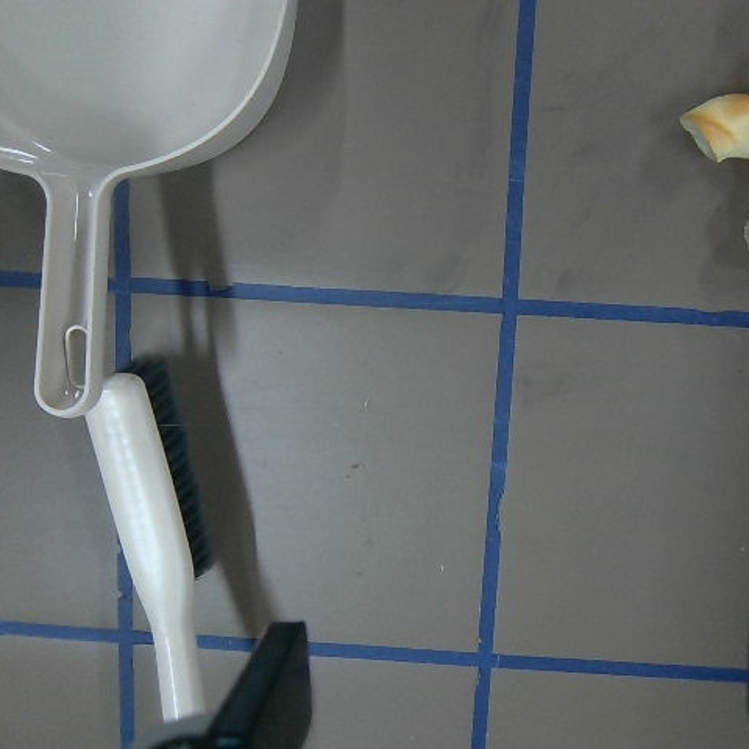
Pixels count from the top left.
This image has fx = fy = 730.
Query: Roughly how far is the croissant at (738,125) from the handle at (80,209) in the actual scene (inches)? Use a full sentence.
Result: The straight-line distance between the croissant at (738,125) and the handle at (80,209) is 14 in.
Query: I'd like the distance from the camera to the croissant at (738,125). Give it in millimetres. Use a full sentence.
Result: Looking through the camera, the croissant at (738,125) is about 407 mm away.
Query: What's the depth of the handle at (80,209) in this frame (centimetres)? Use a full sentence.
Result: The handle at (80,209) appears at a camera distance of 39 cm.
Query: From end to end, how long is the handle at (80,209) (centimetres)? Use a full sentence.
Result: The length of the handle at (80,209) is about 13 cm.
